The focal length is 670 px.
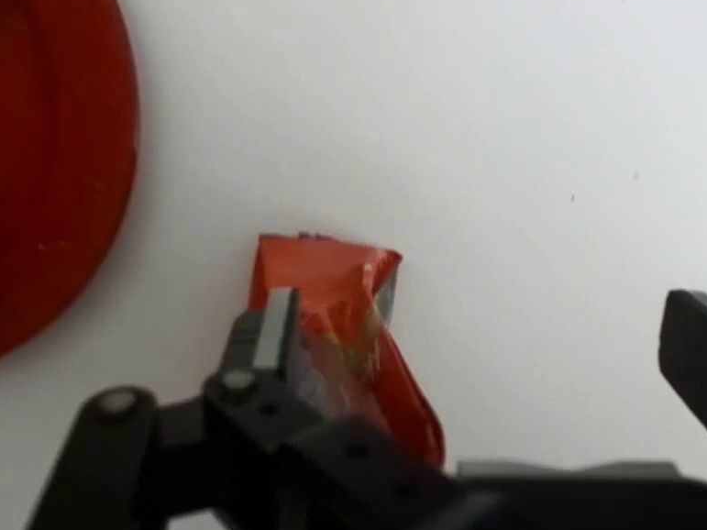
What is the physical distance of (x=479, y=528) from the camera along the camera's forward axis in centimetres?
7.6

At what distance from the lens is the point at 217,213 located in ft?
1.032

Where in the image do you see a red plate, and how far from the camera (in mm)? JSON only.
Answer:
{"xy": [74, 95], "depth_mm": 290}

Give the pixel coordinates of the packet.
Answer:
[323, 270]

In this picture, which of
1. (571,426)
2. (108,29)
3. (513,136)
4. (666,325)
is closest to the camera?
(666,325)

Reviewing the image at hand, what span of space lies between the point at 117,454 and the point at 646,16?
0.985 feet

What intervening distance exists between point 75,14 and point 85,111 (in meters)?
0.040

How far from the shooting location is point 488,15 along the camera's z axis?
297 mm

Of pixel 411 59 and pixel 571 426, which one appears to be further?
pixel 571 426

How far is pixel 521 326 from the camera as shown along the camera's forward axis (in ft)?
1.139

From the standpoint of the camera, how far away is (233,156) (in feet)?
1.006

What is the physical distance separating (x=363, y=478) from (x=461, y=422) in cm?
28.7

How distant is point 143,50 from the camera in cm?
28.8

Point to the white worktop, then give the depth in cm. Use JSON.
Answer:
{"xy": [450, 95], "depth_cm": 30.7}

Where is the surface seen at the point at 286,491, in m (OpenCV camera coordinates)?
(-0.010, 0.033, 0.099)

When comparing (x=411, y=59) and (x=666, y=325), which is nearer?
(x=666, y=325)

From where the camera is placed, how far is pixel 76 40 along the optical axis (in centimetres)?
28.2

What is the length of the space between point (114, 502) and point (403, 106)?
9.73 inches

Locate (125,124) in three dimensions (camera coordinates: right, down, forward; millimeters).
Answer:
(-100, -62, 292)

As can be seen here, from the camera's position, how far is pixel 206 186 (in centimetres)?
31.0
